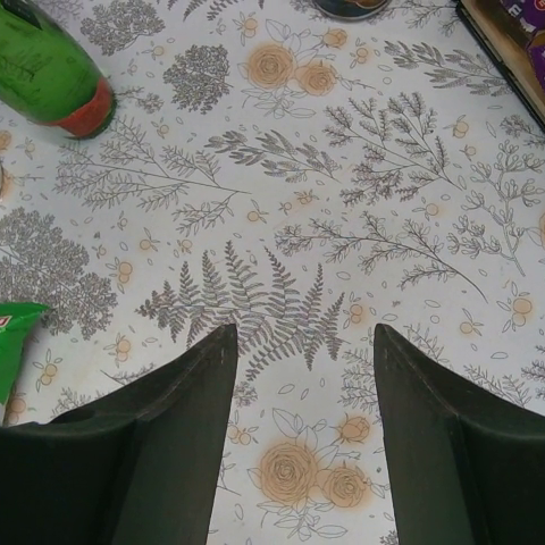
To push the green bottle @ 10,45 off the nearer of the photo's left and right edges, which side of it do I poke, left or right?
right
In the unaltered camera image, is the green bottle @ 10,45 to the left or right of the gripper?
left
